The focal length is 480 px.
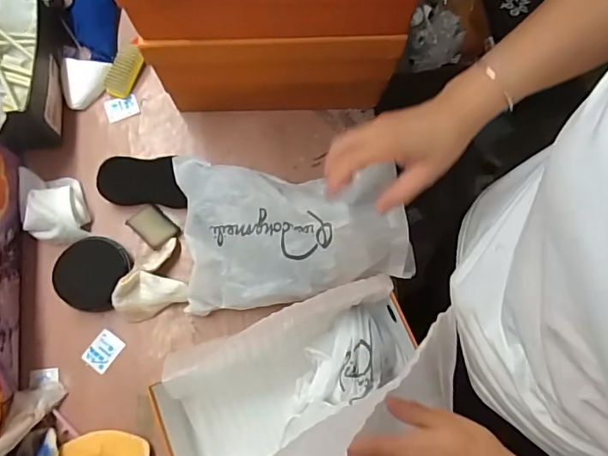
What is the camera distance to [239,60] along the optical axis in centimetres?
54.4

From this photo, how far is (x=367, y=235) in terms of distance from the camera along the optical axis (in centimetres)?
50.7

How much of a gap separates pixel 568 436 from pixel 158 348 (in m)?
0.451

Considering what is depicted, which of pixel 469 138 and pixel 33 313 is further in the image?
pixel 33 313

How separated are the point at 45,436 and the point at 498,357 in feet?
1.670

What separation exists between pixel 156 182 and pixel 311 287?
25.7cm

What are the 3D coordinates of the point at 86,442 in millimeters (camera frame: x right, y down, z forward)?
(-257, 253, 563)

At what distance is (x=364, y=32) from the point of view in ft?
1.656

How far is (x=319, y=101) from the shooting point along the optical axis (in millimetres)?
660

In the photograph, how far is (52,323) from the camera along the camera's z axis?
2.025 ft

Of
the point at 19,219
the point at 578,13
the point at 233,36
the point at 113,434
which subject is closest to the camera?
the point at 578,13

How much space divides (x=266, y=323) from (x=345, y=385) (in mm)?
111

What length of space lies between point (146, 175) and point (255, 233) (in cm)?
19.1

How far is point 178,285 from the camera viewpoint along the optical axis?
0.587 metres

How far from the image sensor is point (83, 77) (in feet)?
2.209

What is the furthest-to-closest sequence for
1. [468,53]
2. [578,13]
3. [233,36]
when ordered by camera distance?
[468,53]
[233,36]
[578,13]

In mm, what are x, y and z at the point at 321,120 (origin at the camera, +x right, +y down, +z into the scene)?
(24, -153, 688)

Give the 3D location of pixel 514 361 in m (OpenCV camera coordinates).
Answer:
(0.183, 0.116, 0.422)

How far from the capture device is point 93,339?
611mm

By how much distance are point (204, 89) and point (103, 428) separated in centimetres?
43.3

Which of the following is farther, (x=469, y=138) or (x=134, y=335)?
(x=134, y=335)

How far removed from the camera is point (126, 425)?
574mm

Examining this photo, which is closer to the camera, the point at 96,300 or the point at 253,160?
the point at 96,300
